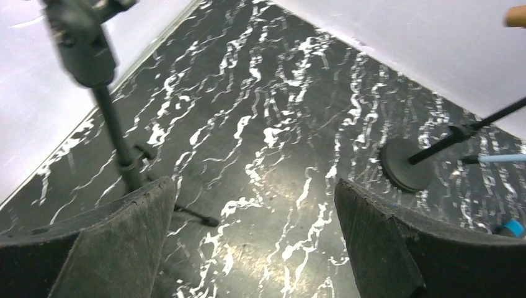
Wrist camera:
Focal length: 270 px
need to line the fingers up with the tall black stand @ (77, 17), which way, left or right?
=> left
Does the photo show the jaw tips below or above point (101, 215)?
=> above
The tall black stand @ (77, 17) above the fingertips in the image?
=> yes
